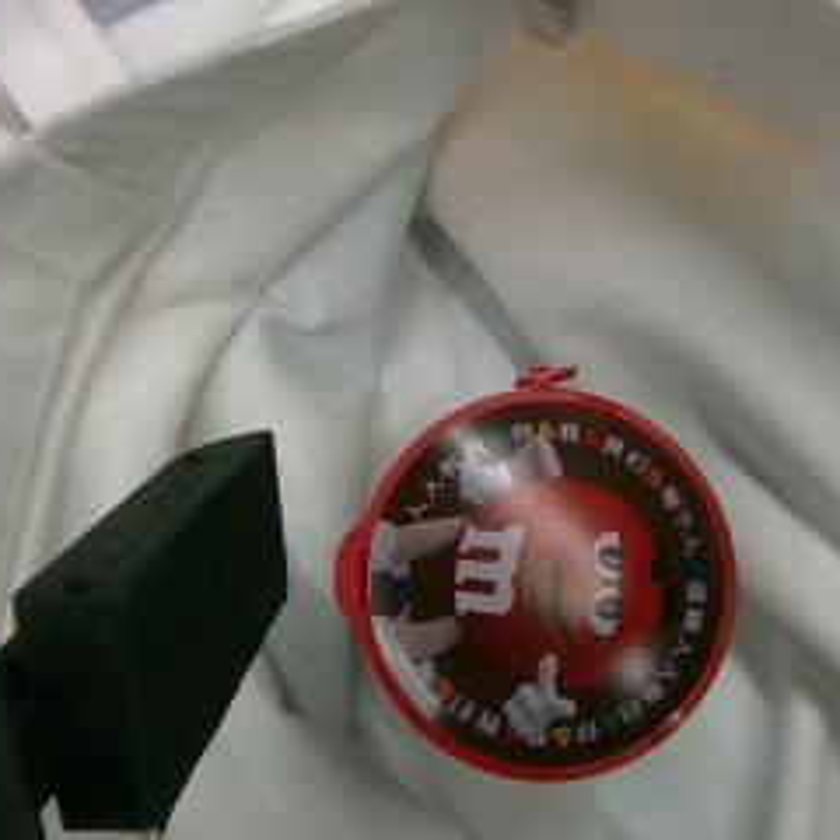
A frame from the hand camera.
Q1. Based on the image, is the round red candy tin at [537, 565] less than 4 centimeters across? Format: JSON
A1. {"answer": false}

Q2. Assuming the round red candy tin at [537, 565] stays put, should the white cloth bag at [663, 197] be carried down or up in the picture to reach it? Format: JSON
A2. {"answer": "down"}

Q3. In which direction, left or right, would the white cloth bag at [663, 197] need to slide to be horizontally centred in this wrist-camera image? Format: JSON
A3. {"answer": "left"}

